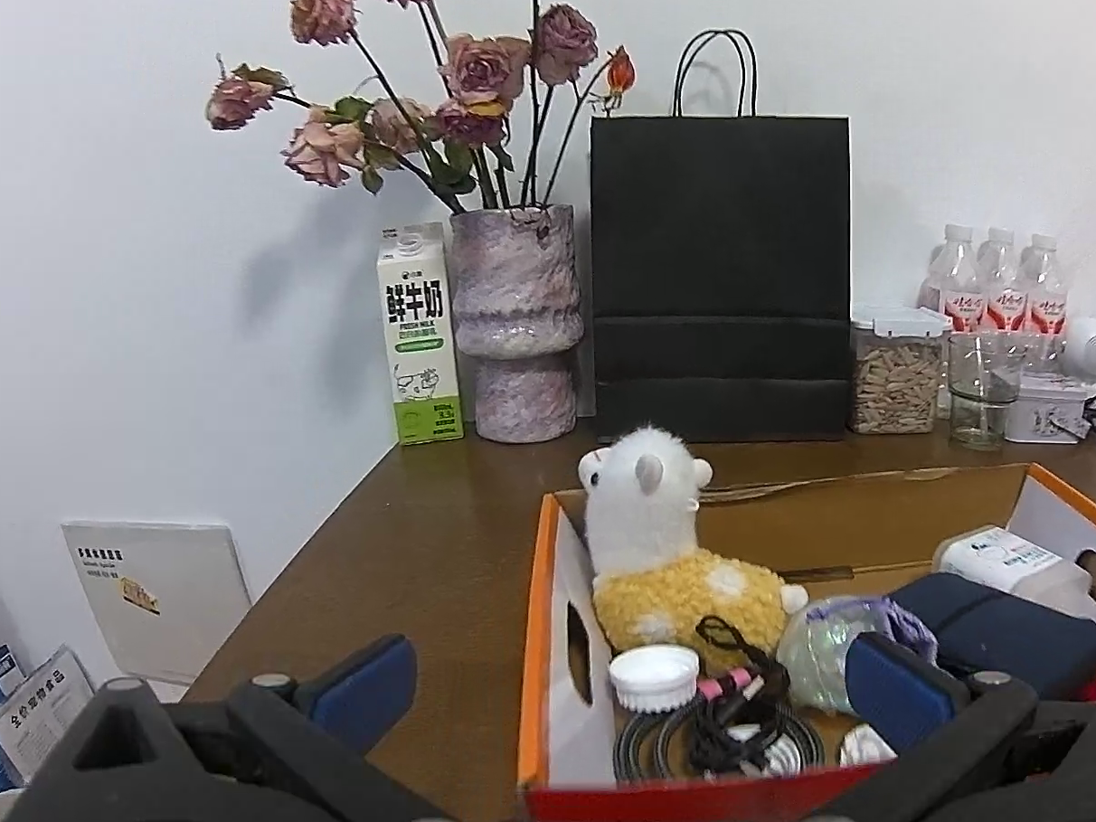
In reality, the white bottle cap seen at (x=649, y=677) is 3.9 cm wide.
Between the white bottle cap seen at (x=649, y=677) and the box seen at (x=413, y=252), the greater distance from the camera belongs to the box.
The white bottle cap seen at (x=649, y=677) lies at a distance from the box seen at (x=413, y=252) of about 52.9 cm.
